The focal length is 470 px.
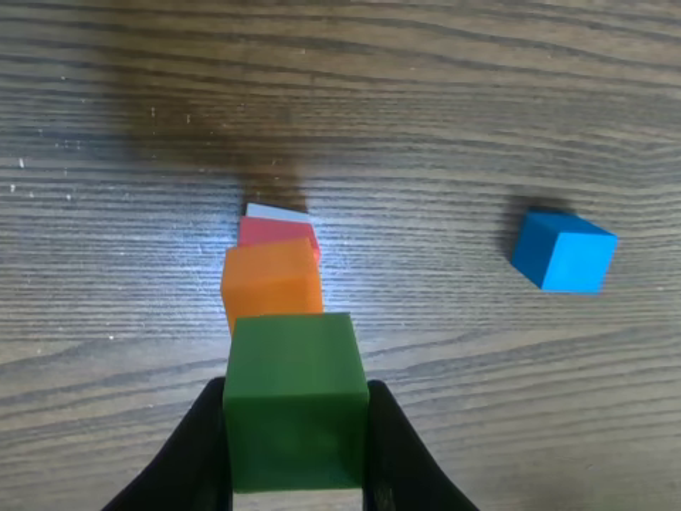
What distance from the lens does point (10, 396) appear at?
0.20 metres

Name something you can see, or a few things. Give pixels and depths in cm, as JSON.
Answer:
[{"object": "orange cube", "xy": [273, 278], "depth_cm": 12.1}, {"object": "wood bench", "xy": [23, 286], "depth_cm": 18.5}]

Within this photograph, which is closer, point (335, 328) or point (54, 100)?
point (335, 328)

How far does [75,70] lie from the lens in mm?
159

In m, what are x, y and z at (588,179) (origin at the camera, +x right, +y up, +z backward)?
(0.107, 0.033, -0.210)

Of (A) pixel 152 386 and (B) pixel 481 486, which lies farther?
(B) pixel 481 486

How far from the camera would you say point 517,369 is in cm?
24.5

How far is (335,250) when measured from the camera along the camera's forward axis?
0.20m

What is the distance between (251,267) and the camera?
12.8 cm

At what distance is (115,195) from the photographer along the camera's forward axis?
17.8 centimetres

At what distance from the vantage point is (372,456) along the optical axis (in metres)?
0.08

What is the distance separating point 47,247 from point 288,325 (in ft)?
0.45

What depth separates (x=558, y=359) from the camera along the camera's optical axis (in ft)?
0.81

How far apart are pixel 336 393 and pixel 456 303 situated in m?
0.15

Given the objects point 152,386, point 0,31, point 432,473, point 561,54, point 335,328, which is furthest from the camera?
point 152,386

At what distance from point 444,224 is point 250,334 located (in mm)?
130

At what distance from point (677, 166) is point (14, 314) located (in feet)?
0.97

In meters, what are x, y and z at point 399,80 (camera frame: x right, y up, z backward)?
(0.022, 0.067, -0.180)
